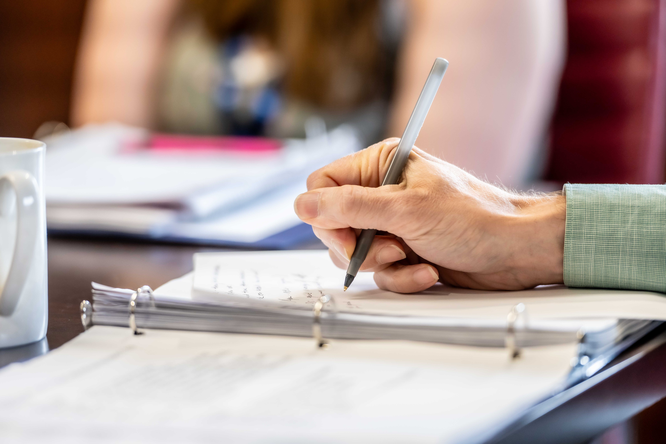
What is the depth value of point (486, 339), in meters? Point (486, 339) sits about 0.463 m away.
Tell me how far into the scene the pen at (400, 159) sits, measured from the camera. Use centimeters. The camera is 56.9 cm from the pen at (400, 159).
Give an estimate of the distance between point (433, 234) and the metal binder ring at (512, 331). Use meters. It comes to 0.105 m.
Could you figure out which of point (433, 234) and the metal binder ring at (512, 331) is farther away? That's point (433, 234).
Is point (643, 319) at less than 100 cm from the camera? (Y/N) Y
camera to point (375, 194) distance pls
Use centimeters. It's 54.4 cm away.
